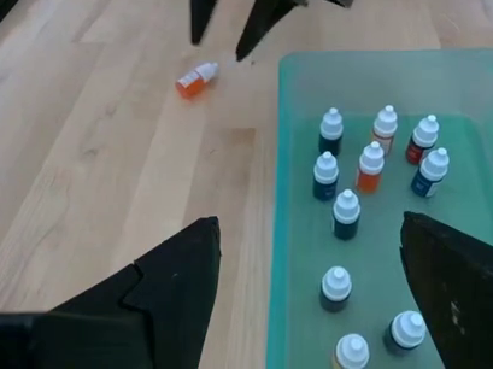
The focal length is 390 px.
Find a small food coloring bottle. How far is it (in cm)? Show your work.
Pixel: (424, 138)
Opposite edges: (407, 160), (436, 119)
Size in pixels = √((436 - 407)² + (160 - 119)²) = 50 px
Real size ≈ 4.1 cm
Distance = focal length × real size / size in pixels = 390 × 4.1 / 50 = 32.0 cm
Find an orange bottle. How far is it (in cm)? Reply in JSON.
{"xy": [373, 156], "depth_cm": 28.6}
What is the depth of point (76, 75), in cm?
42.4
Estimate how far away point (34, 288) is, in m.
0.285
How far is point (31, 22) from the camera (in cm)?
49.4
